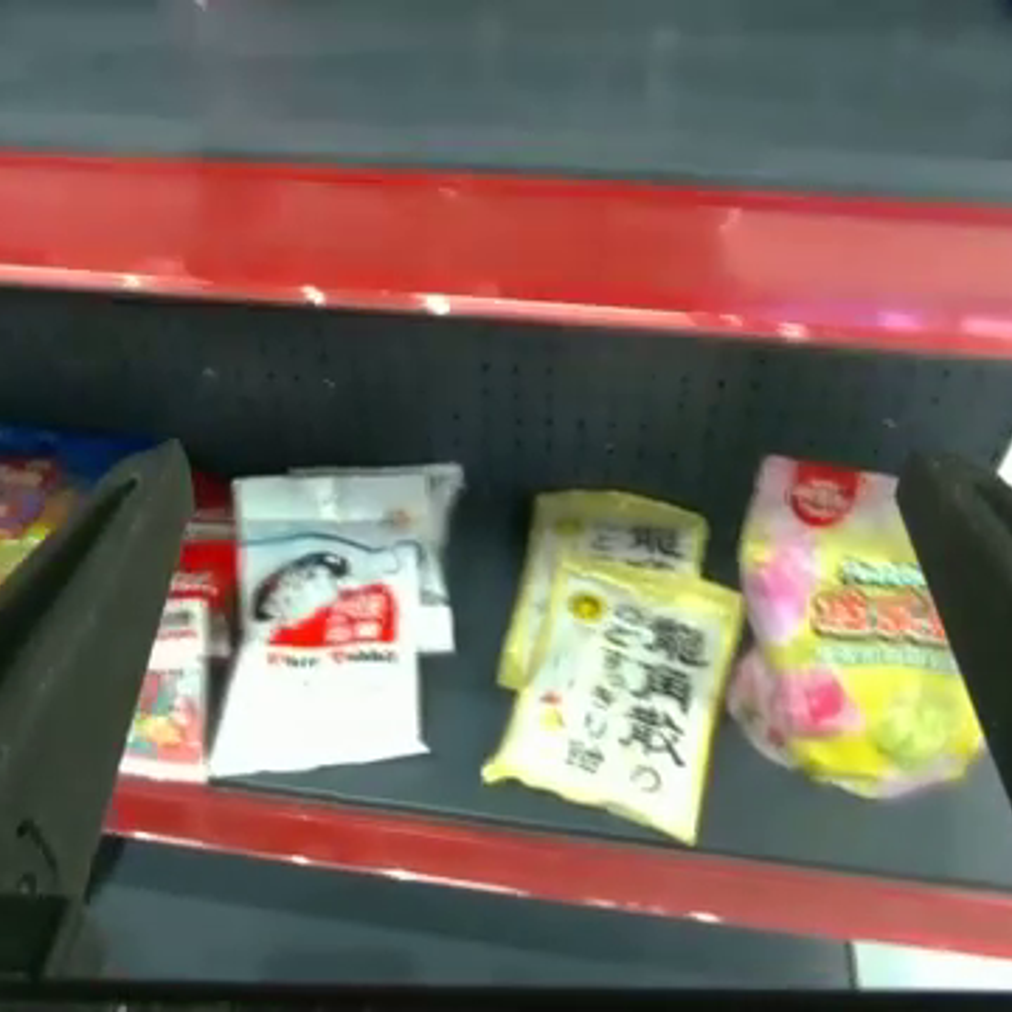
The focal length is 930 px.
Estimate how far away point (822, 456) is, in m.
0.72
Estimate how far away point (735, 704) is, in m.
0.62
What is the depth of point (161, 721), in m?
0.61
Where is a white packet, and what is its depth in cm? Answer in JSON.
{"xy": [324, 698], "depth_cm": 61.5}
